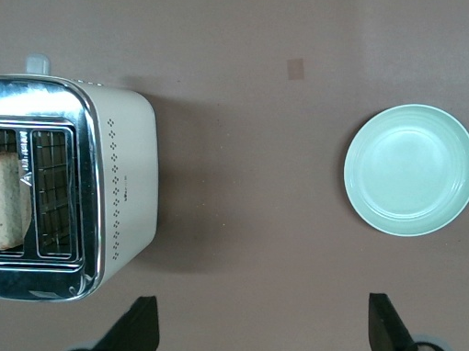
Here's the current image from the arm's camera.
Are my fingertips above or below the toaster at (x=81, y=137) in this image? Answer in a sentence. The fingertips appear below the toaster at (x=81, y=137) in the image.
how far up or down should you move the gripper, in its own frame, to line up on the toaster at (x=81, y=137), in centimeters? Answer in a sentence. Move 7.6 centimeters up.
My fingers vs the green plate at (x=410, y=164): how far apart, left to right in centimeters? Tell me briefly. Should be 19.7 centimeters right.
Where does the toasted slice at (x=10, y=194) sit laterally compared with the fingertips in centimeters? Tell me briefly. Around 28.7 centimeters left.
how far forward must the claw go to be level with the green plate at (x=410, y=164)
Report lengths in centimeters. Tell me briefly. The green plate at (x=410, y=164): 38.3 centimeters.
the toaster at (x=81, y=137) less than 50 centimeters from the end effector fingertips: yes
